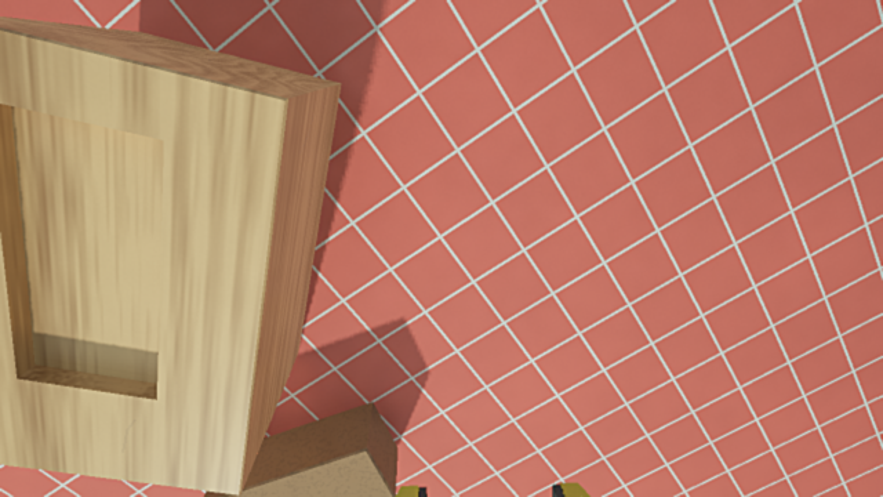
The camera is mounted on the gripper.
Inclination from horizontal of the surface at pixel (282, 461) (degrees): 90
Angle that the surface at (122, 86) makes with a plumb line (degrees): 90
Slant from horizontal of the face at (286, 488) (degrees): 0
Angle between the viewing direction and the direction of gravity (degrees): 22
